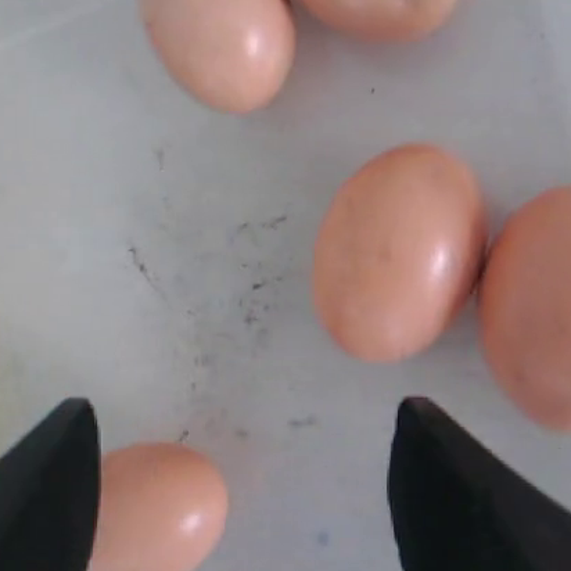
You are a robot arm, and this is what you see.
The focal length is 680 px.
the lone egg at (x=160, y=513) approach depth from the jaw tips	2.1 in
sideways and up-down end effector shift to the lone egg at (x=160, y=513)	left: 0.9 in; down: 2.3 in
